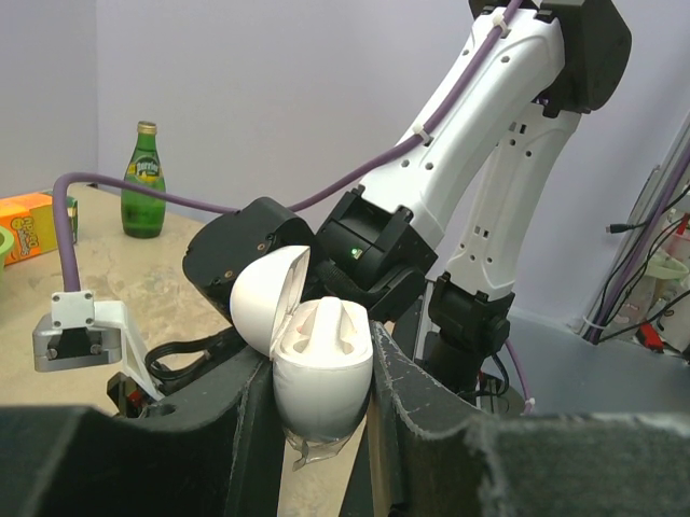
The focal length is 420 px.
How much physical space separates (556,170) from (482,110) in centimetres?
45.9

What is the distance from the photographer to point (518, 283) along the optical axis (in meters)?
0.76

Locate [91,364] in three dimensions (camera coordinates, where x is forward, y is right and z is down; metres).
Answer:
(0.222, -0.139, 0.055)

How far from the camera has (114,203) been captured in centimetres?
80.1

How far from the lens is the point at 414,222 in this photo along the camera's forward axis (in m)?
0.28

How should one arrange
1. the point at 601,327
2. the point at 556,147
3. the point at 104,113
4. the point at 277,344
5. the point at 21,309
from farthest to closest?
the point at 104,113 > the point at 601,327 > the point at 21,309 > the point at 556,147 > the point at 277,344

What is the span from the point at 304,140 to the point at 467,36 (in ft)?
1.04

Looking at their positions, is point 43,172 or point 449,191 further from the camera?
point 43,172

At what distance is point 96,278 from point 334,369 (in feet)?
1.92

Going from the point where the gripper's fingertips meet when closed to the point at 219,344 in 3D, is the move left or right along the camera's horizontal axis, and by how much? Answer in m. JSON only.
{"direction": "left", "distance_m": 0.078}

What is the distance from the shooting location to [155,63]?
784 mm

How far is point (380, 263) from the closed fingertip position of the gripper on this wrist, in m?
0.13

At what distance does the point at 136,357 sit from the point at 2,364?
277mm

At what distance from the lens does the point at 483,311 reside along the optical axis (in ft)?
1.44

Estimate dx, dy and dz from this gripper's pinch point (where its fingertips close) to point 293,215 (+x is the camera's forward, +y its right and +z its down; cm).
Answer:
(8.1, -2.4, -4.9)

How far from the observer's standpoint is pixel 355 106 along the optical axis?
2.365 feet

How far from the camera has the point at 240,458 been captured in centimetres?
7.0

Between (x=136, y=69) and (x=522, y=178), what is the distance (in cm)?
76.2

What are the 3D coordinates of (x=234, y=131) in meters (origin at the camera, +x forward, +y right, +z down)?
(0.791, -0.222, -0.246)

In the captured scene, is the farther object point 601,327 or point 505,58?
point 601,327

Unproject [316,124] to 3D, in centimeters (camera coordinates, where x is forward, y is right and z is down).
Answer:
(74.8, -6.3, -24.5)

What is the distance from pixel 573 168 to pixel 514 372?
343 millimetres

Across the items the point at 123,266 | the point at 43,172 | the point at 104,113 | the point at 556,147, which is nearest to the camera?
the point at 556,147

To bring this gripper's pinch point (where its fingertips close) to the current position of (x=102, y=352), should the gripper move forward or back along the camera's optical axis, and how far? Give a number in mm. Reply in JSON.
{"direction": "forward", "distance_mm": 76}

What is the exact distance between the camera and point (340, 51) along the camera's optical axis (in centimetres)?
69.7

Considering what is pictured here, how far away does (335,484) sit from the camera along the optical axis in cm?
37.1

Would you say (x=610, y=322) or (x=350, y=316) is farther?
(x=610, y=322)
